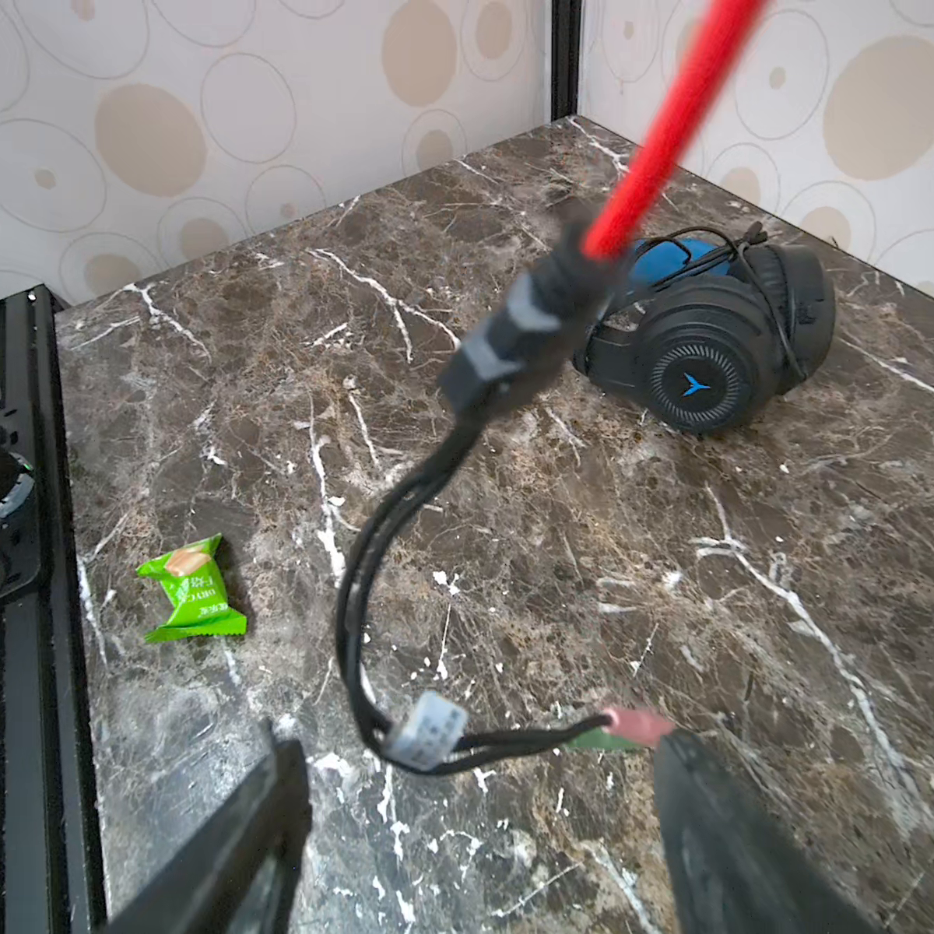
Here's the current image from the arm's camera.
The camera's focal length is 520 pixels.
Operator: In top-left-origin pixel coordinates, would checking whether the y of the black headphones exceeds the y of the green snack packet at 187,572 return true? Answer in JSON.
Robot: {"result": "no"}
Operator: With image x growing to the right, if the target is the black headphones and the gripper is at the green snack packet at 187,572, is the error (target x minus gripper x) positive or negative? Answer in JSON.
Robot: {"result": "positive"}
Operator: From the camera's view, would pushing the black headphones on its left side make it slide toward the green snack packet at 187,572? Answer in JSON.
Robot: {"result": "no"}
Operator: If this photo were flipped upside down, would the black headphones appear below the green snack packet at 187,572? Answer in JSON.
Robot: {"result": "yes"}
